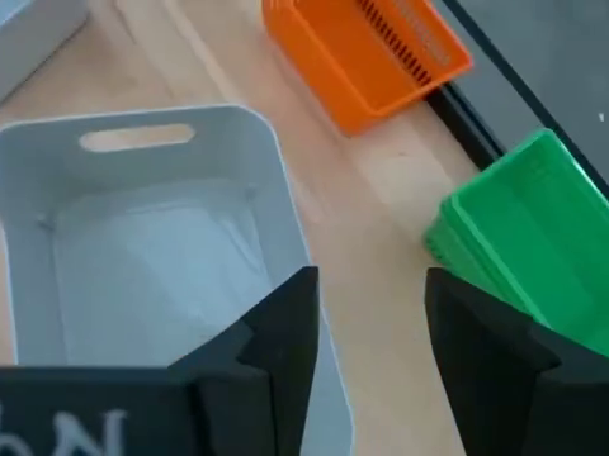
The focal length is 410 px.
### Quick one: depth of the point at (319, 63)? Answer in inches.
12.0 in

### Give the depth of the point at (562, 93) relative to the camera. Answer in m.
1.475 m

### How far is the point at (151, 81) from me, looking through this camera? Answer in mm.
304 mm

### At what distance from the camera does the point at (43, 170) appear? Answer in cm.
22.1 cm

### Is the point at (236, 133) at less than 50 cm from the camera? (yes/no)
yes

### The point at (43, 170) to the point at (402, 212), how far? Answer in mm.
235 mm

